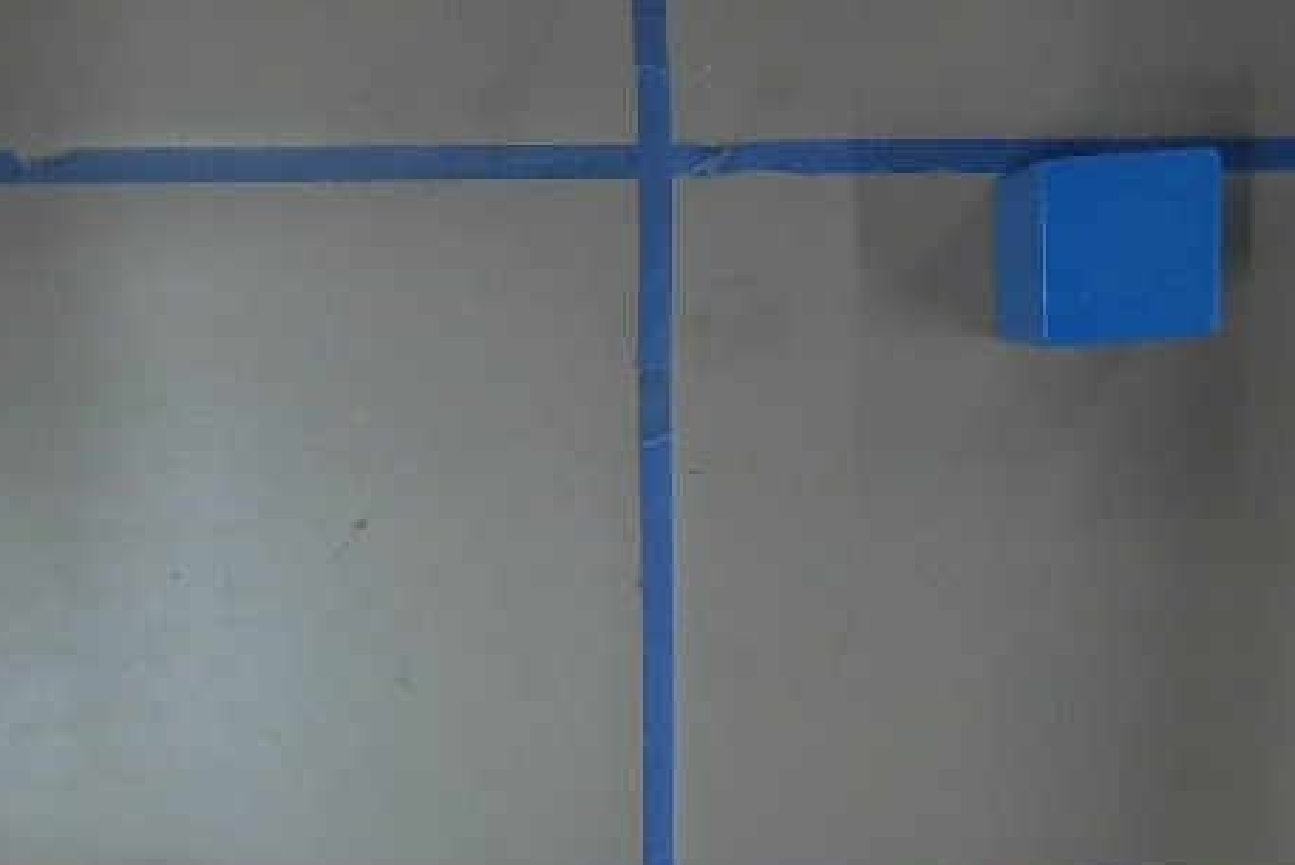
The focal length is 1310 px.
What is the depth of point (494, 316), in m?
0.40
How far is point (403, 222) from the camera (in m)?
0.40
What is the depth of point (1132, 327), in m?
0.36
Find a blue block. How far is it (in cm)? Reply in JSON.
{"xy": [1109, 242], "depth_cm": 35.4}
